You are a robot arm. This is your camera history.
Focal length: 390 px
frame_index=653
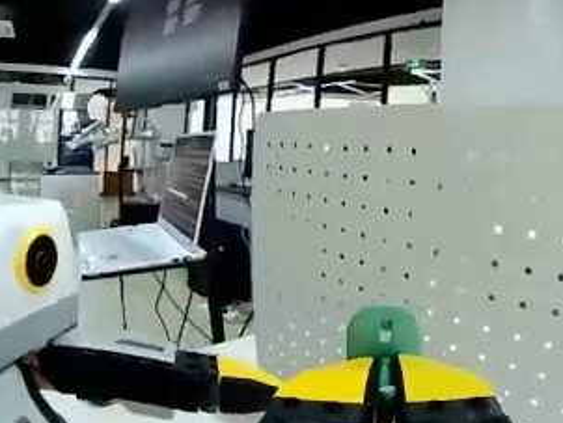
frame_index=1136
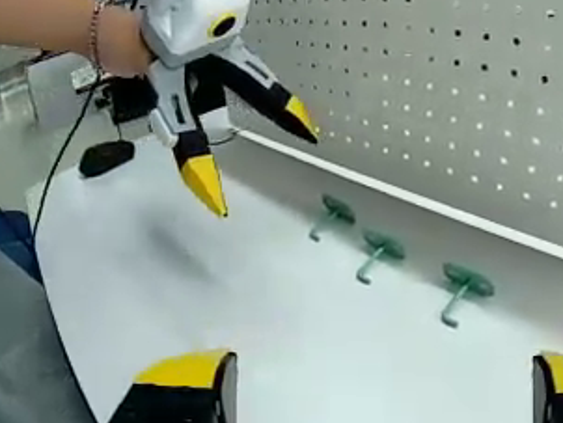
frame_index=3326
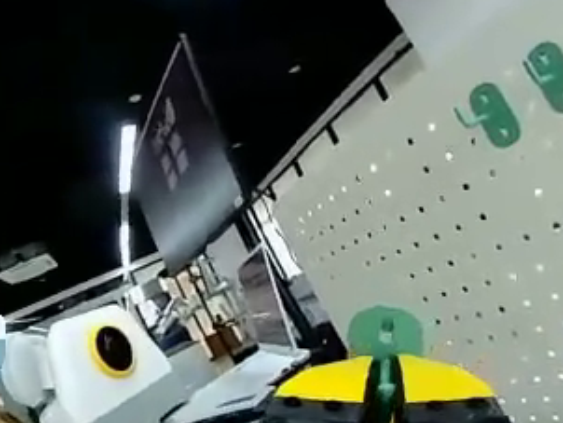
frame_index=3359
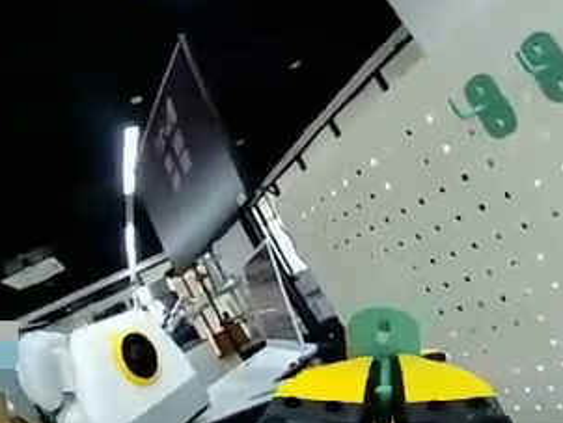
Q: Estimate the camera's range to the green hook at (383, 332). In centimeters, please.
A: 12.7 centimetres.
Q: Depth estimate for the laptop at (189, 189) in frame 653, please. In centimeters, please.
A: It's roughly 88.0 centimetres from the lens.
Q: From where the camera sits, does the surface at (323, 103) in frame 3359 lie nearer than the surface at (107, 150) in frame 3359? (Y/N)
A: N
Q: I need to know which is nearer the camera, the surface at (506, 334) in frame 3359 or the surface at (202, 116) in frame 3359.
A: That's the surface at (506, 334) in frame 3359.
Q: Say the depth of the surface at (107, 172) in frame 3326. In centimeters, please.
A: Maybe 385.0 centimetres.
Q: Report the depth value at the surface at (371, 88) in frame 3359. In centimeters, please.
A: Roughly 398.1 centimetres from the viewpoint.
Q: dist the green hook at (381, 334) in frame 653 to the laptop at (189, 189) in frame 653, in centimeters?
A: Estimated: 79.9 centimetres.
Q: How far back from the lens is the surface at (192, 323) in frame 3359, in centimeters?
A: I'd estimate 476.0 centimetres.
